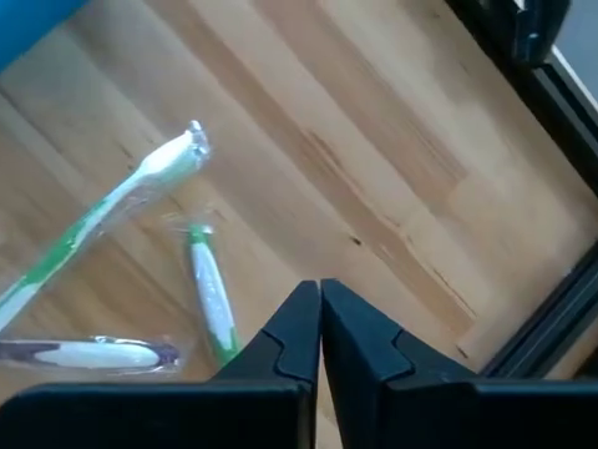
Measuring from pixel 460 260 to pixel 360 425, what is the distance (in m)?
0.210

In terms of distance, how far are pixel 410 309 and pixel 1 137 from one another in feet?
0.822

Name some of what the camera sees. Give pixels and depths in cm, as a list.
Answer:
- green-and-white brush (66,255): 20.8 cm

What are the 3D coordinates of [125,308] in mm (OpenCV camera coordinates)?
(-96, 46, 219)

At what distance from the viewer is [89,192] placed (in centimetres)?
21.3

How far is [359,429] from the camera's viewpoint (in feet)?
0.237

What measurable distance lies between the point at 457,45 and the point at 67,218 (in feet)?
0.823

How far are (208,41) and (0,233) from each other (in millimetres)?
152

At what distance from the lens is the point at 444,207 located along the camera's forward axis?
0.256 metres

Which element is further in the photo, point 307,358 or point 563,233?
point 563,233

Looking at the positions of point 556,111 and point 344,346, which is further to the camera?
point 556,111

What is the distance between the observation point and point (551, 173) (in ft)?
0.883

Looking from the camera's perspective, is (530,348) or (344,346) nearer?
(344,346)

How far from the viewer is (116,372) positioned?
217mm

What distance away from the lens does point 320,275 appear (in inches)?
9.54

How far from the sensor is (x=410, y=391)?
53 mm

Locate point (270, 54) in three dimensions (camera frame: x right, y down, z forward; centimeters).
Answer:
(-1.6, -9.8, 23.1)

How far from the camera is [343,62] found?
0.787 feet
